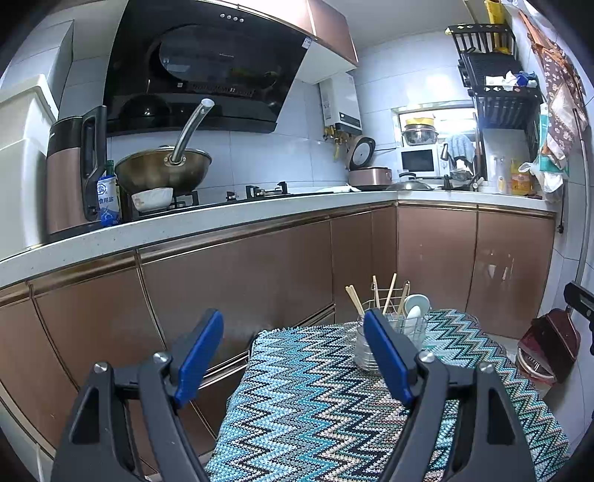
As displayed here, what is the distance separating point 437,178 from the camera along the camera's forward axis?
4.301ft

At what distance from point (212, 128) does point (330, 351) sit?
3.366ft

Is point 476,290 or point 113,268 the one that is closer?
point 113,268

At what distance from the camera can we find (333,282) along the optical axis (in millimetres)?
783

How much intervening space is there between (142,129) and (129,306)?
0.76 m

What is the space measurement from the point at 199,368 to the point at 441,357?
0.50 meters

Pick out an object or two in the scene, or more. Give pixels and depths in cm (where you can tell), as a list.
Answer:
- wok (163, 171): 50.1 cm
- wire utensil holder (410, 327)
- zigzag cloth (316, 393): 36.3 cm

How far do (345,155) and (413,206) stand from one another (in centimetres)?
81.1

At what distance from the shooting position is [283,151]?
4.173 feet

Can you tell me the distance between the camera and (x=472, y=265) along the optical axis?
872mm

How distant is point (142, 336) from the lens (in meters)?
0.36

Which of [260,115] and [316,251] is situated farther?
[260,115]

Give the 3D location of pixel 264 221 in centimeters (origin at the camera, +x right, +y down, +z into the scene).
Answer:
(-7.3, -6.9, 55.0)

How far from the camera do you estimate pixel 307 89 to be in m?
1.33

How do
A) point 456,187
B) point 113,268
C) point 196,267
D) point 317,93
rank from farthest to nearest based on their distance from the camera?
1. point 317,93
2. point 456,187
3. point 196,267
4. point 113,268

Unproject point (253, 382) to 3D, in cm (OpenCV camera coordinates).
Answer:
(-8.2, 27.0, 40.2)

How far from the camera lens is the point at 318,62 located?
102.0 cm

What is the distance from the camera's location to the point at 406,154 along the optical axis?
57.47 inches
